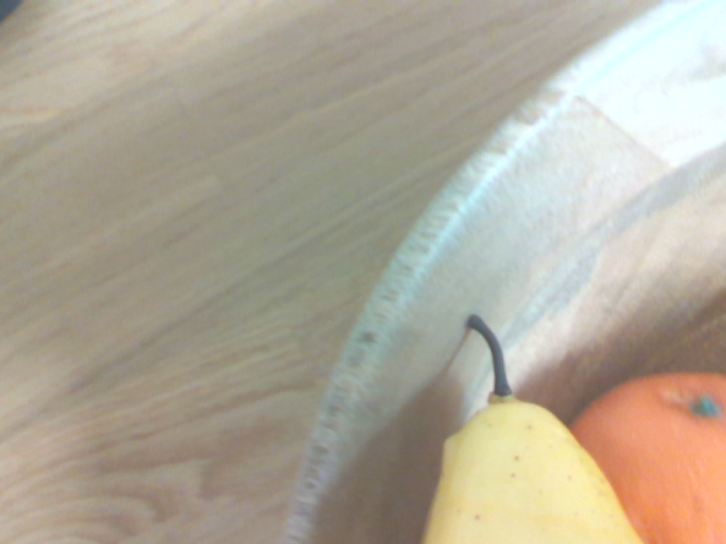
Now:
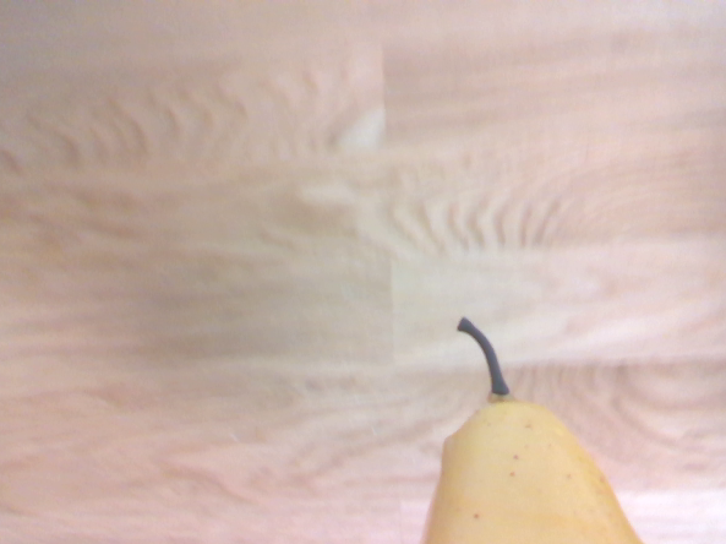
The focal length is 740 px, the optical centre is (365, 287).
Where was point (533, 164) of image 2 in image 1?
out of view
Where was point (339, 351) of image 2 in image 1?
out of view
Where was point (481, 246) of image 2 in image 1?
out of view
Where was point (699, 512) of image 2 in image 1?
out of view
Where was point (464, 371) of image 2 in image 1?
out of view
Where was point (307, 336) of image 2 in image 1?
out of view
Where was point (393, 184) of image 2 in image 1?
out of view
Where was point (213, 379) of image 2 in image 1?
out of view
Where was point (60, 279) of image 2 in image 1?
out of view
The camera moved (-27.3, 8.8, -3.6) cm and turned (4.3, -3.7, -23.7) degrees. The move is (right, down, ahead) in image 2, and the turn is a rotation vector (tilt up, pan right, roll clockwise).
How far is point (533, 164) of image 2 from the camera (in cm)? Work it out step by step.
In image 1: out of view, so can't triangulate
Depth by eye ≈ 32.3 cm
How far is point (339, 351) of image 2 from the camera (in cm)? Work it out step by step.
In image 1: out of view, so can't triangulate
Depth by eye ≈ 33.2 cm
